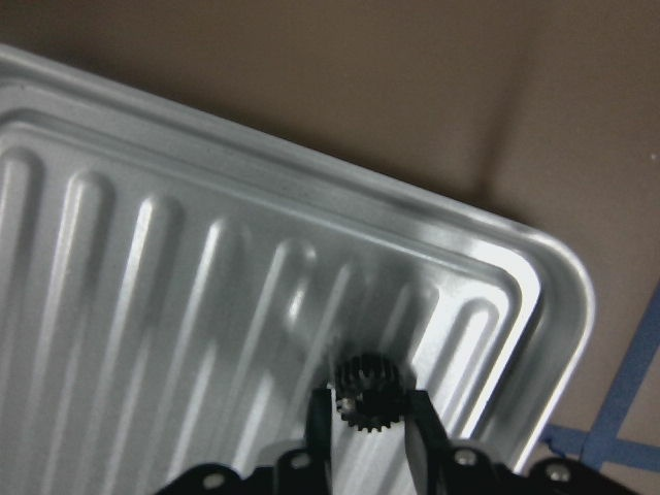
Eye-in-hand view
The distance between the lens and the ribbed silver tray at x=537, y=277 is 6 inches.
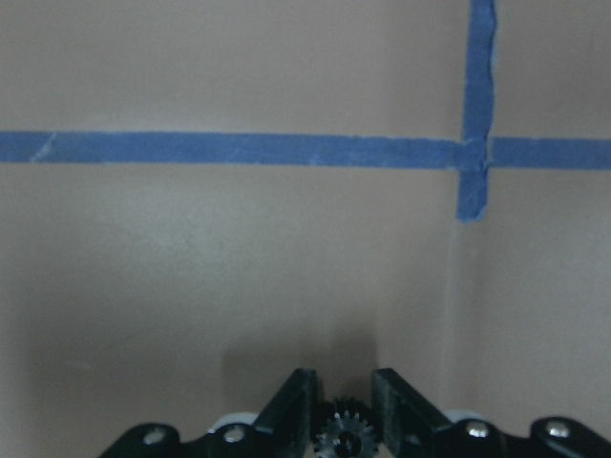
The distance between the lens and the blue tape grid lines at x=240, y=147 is 6 inches.
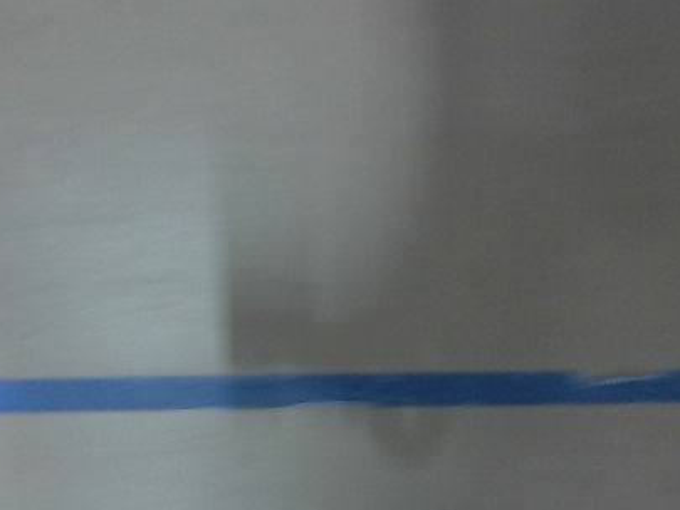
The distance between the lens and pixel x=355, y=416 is 9 inches.
